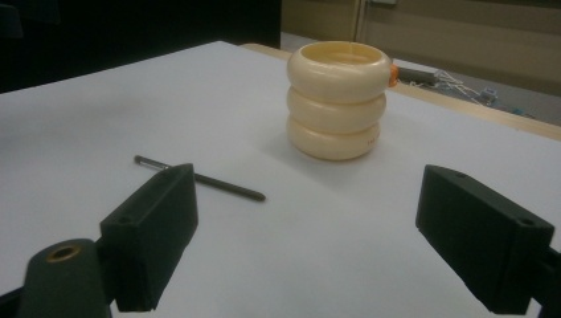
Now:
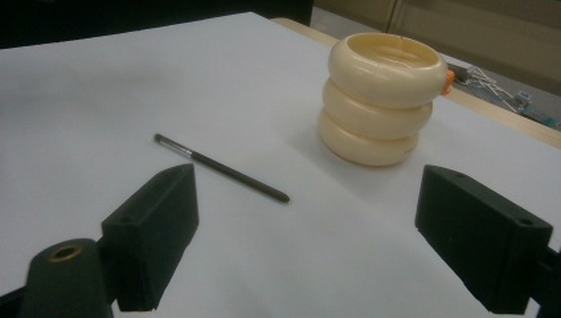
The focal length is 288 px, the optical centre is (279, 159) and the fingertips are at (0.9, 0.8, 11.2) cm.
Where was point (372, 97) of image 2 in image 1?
[328, 95]
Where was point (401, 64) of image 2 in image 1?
[352, 65]
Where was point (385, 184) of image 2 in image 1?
[354, 176]
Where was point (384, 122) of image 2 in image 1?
[343, 117]
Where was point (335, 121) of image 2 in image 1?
[301, 123]
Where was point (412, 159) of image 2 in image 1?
[376, 149]
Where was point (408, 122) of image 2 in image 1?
[365, 114]
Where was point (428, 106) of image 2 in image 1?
[381, 98]
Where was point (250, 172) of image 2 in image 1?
[227, 178]
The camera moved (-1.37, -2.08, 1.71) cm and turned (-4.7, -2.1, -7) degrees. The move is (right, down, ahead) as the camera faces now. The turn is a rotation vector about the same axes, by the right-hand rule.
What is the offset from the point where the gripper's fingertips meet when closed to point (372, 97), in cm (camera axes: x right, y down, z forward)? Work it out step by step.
Same point in image 1: (328, 95)
Lens distortion: small
With the camera's turn undone = (328, 95) rotated by (4.7, 2.1, 7) degrees = (349, 77)
Disparity in x = 349 - 372 = -23 px
Pixels from centre = 349 - 279 = 70 px
Depth = (focal length * move right - pixels from centre * move ahead) / disparity = (288 * (-1.37) - 70 * 1.71) / (-23) = (-394.56 - 119.7) / (-23) = -514.26 / (-23) = 22.4 cm
Right of the camera = (x - centre x) * depth / focal length = (372 - 279) * 22.4 / 288 = 7.2 cm
Down from the camera = (y - centre y) * depth / focal length = (97 - 159) * 22.4 / 288 = -4.8 cm
From the fingertips = (right, down, depth) - fingertips = (7.2, -4.8, 22.4) - (0.9, 0.8, 11.2) = (6.3, -5.6, 11.2) cm
Is that point where the fingertips would close? no
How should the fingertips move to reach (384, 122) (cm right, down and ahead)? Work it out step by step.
Same point in image 1: (343, 117)
Lens distortion: small
With the camera's turn undone = (343, 117) rotated by (4.7, 2.1, 7) degrees = (361, 101)
Disparity in x = 361 - 384 = -23 px
Pixels from centre = 361 - 279 = 82 px
Depth = (focal length * move right - pixels from centre * move ahead) / disparity = (288 * (-1.37) - 82 * 1.71) / (-23) = (-394.56 - 140.22) / (-23) = -534.78 / (-23) = 23.3 cm
Right of the camera = (x - centre x) * depth / focal length = (384 - 279) * 23.3 / 288 = 8.5 cm
Down from the camera = (y - centre y) * depth / focal length = (122 - 159) * 23.3 / 288 = -3.0 cm
From the fingertips = (right, down, depth) - fingertips = (8.5, -3.0, 23.3) - (0.9, 0.8, 11.2) = (7.6, -3.8, 12.1) cm
Is that point where the fingertips would close? no
